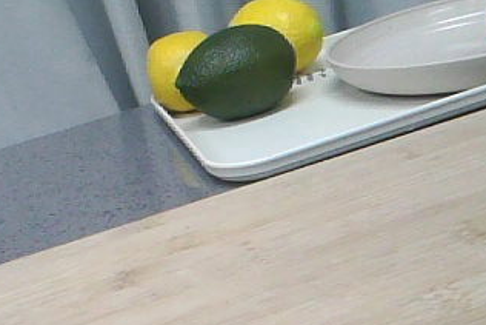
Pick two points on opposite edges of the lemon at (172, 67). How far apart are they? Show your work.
True size ≈ 5.9 cm
Edges: (167, 106), (178, 32)
Size in the image = √((178 - 167)² + (106 - 32)²) = 75 px
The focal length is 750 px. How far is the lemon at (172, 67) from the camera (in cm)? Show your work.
Depth = focal length · true size / size in the image = 750 · 5.9 / 75 = 59.0 cm
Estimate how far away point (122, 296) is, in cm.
31.0
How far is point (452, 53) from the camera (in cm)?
57.0
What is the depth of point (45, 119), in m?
0.674
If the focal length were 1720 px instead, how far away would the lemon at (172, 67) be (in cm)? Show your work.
Depth = focal length · true size / size in the image = 1720 · 5.9 / 75 = 135.3 cm
